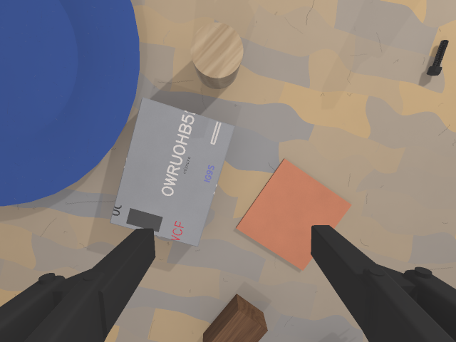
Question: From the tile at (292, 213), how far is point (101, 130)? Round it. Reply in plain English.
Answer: Looks like 8 inches.

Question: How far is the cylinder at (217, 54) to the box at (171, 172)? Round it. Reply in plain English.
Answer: Around 4 inches, point to point.

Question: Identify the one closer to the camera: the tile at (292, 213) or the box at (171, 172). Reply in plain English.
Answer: The box.

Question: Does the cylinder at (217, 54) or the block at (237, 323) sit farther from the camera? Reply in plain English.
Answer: Looks like the block.

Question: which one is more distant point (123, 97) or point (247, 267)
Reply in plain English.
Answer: It would be point (247, 267).

